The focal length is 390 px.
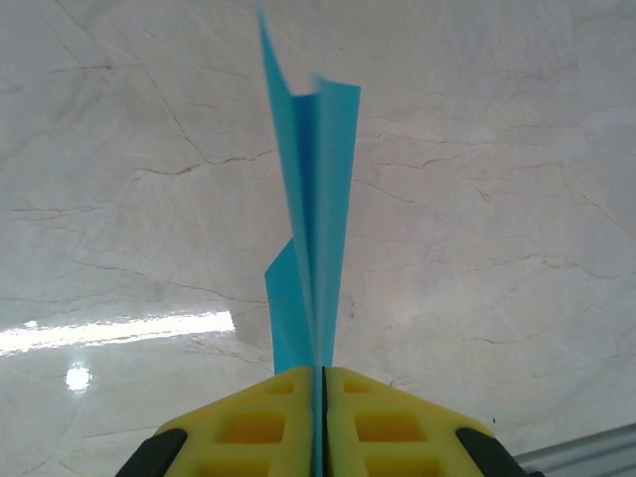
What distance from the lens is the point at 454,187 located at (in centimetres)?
24.6

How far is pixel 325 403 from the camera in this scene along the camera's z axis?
0.234ft

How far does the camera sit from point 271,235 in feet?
0.700

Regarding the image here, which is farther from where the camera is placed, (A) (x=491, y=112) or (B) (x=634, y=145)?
(B) (x=634, y=145)

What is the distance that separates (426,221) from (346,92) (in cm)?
9.3

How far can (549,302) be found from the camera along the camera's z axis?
0.994ft

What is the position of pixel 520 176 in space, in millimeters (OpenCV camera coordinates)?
(140, -43, 262)

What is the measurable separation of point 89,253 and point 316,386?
0.154 meters

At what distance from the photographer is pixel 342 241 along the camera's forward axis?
0.228m

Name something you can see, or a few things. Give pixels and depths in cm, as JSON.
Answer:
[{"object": "paper plane", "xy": [313, 199], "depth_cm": 21.7}]

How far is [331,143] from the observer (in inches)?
8.36

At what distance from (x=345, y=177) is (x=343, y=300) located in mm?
75

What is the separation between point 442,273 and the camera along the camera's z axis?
0.853 ft

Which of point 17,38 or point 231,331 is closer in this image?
point 17,38

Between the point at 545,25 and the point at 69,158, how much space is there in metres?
0.278

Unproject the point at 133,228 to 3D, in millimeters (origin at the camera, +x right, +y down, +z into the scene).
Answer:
(-87, -6, 189)

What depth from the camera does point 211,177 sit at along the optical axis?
0.641 feet

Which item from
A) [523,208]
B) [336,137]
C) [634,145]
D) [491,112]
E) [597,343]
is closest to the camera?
[336,137]
